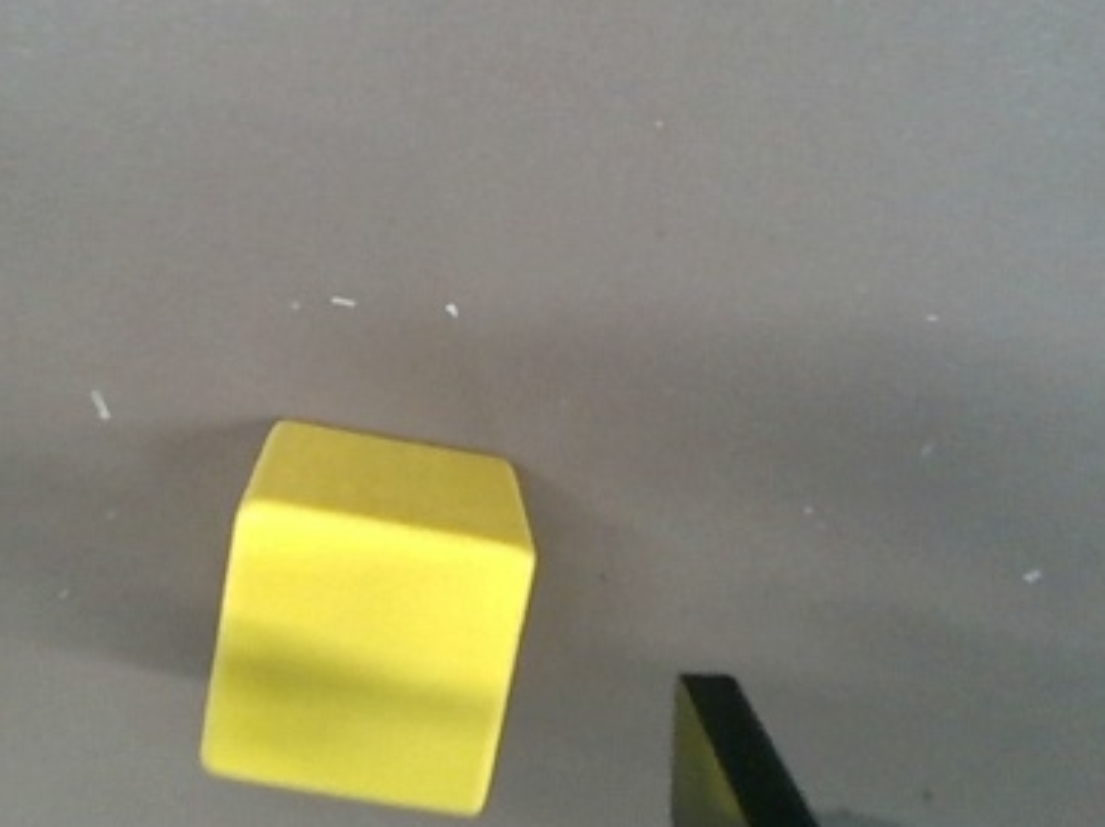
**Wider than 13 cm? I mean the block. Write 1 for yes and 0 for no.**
0

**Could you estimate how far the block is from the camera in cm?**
I'd say 19.6 cm.

